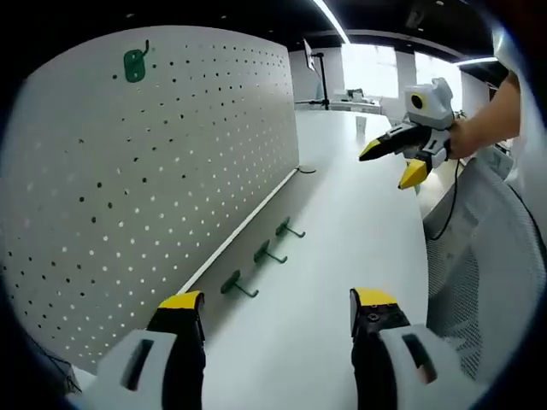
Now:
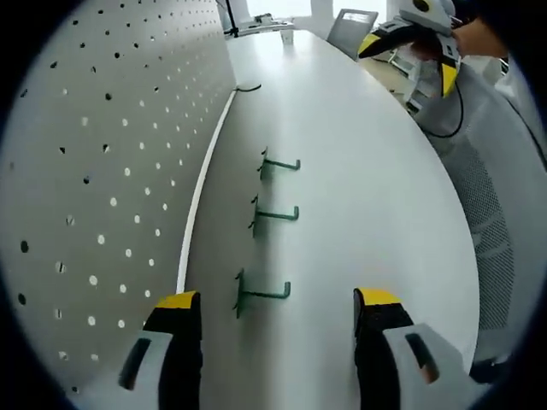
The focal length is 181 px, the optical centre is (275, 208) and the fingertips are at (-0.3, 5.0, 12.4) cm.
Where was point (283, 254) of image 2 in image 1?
[265, 276]
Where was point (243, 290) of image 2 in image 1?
[234, 282]
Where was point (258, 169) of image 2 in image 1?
[277, 228]
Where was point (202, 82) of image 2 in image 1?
[265, 151]
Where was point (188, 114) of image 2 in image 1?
[240, 176]
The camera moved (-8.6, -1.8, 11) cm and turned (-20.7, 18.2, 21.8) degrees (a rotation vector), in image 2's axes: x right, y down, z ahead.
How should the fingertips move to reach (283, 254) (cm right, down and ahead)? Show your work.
Same point in image 1: (265, 276)
Lens distortion: small
Corrected for the turn = (265, 276) rotated by (20.7, -18.2, -21.8) degrees = (222, 220)
Shift in x = 222 - 283 = -61 px
Pixels from centre = 222 - 275 = -53 px
Depth = (focal length * move right - pixels from centre * move ahead) / shift = (181 * (-8.6) - (-53) * 11) / (-61) = (-1556.6 - (-583)) / (-61) = -973.6 / (-61) = 16.0 cm
Right of the camera = (x - centre x) * depth / focal length = (283 - 275) * 16.0 / 181 = 0.7 cm
Down from the camera = (y - centre y) * depth / focal length = (254 - 208) * 16.0 / 181 = 4.1 cm
Offset = (right, down, depth) - fingertips = (0.7, 4.1, 16.0) - (-0.3, 5.0, 12.4) = (1.0, -0.9, 3.6) cm
If I closed now, would that point be between the fingertips? no
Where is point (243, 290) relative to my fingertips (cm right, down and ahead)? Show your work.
Same point in image 1: (234, 282)
Lens distortion: too large to triangulate
Depth: about 14.6 cm
Right of the camera: about -2.9 cm
Down from the camera: about 7.2 cm
Offset = (right, down, depth) - fingertips = (-2.9, 7.2, 14.6) - (-0.3, 5.0, 12.4) = (-2.6, 2.2, 2.2) cm
If I closed now, would that point be between the fingertips? no
